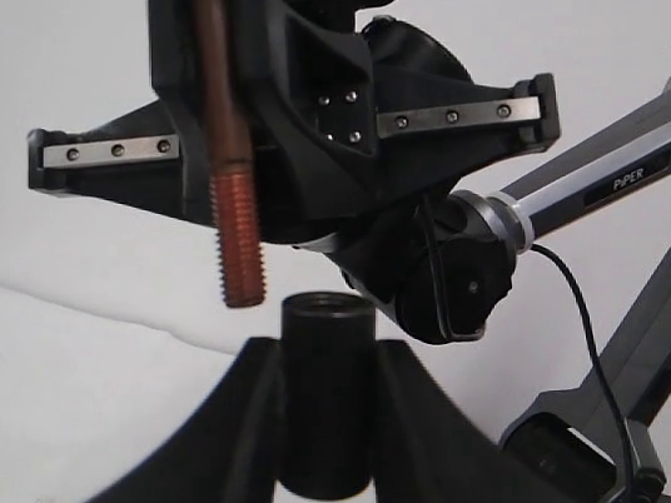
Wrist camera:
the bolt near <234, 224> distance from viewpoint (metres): 0.12
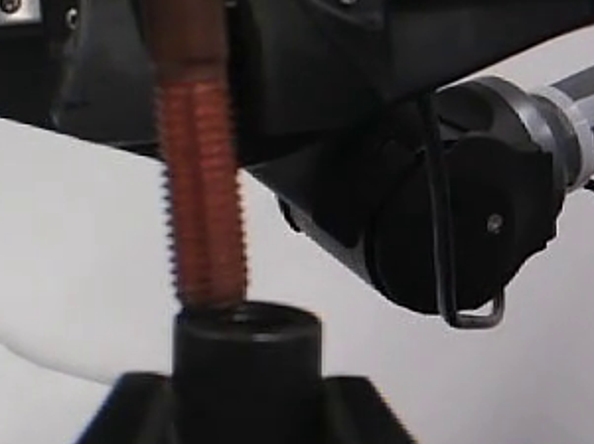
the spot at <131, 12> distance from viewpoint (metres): 0.13
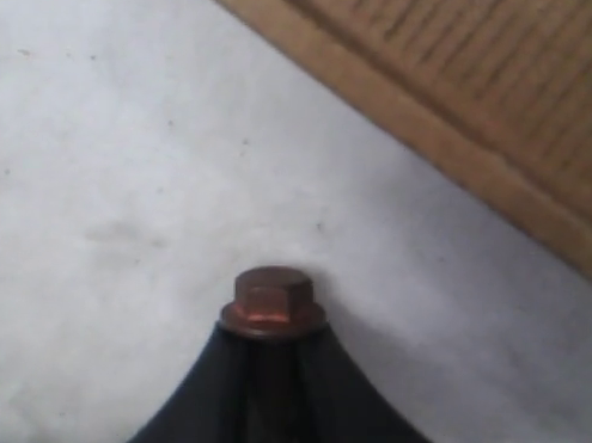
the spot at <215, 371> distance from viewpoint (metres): 0.09
